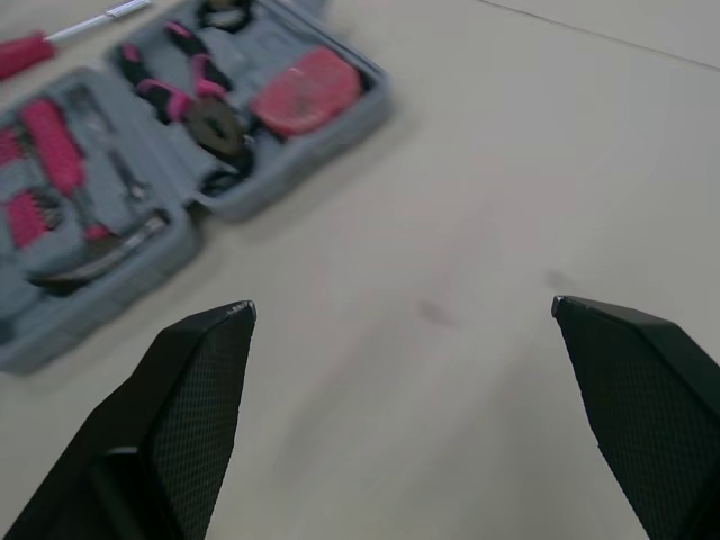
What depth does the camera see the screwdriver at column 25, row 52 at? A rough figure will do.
361 mm
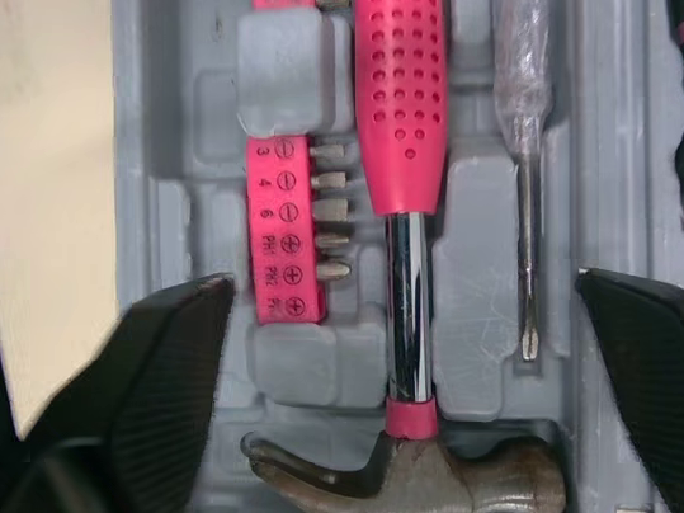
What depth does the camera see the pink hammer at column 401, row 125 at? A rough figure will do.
114 mm
